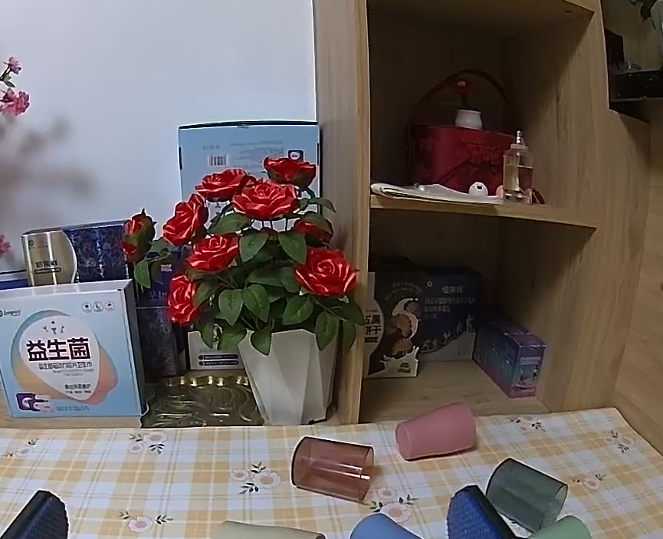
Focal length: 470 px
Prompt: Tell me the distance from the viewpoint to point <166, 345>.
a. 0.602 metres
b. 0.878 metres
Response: b. 0.878 metres

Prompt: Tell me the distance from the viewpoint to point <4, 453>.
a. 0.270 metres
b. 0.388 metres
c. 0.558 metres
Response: c. 0.558 metres

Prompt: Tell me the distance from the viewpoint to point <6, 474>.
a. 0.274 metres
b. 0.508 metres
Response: b. 0.508 metres

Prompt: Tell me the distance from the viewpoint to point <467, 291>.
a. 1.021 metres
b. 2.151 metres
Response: a. 1.021 metres

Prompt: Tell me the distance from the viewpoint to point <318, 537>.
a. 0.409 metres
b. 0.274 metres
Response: a. 0.409 metres

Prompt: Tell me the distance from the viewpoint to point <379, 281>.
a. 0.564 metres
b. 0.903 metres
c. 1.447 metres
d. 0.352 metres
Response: b. 0.903 metres

